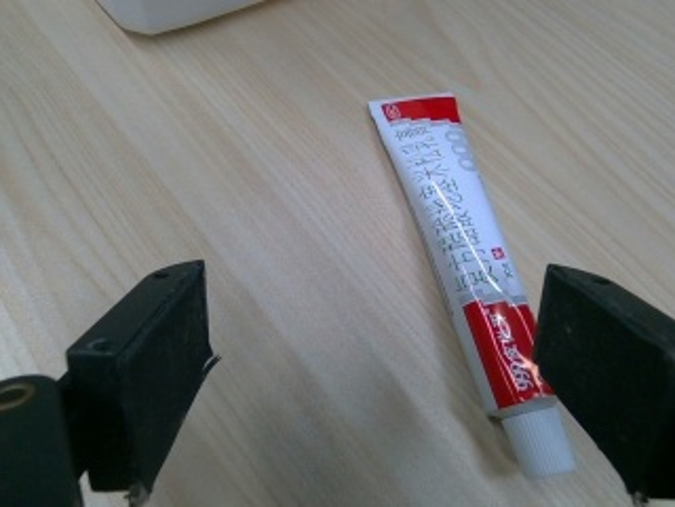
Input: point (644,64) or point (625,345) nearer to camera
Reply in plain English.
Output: Point (625,345).
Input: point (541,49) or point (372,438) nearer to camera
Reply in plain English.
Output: Point (372,438).
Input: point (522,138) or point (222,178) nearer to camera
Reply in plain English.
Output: Point (222,178).
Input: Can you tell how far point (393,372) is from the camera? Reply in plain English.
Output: Roughly 5.5 inches.
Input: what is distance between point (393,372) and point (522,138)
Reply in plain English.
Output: That's roughly 4.6 inches.
